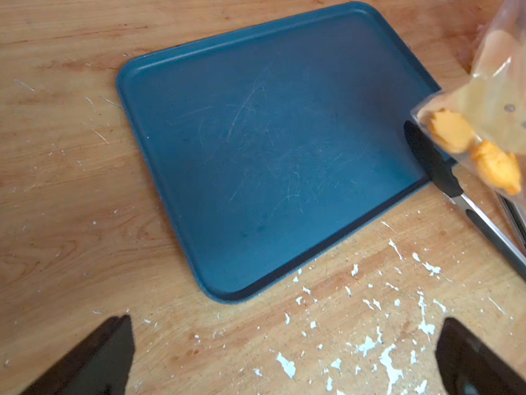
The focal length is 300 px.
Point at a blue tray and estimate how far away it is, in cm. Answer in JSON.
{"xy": [269, 110], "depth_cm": 35.5}
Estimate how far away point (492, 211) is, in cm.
36.9
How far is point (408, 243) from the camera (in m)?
0.327
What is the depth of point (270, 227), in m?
0.297
